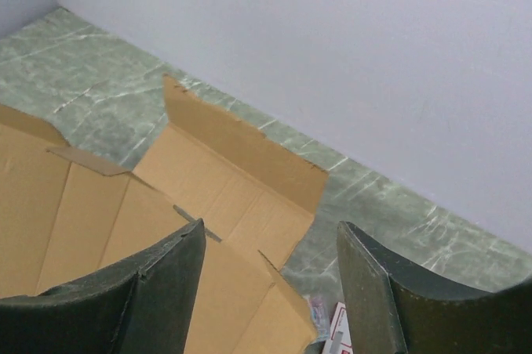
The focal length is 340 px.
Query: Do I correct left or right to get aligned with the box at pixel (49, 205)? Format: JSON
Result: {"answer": "left"}
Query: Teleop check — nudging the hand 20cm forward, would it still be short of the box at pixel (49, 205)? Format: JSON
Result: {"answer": false}
